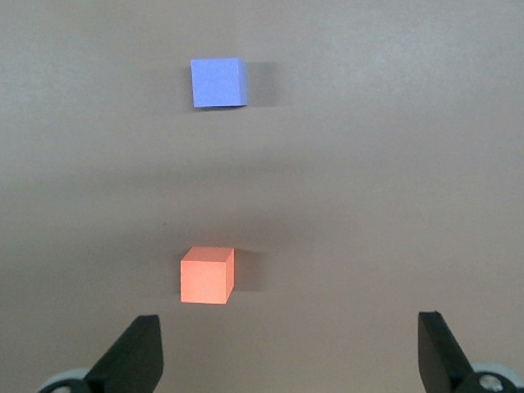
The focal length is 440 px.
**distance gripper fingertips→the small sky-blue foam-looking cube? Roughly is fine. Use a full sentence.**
The distance separating the small sky-blue foam-looking cube from the fingertips is 44 centimeters.

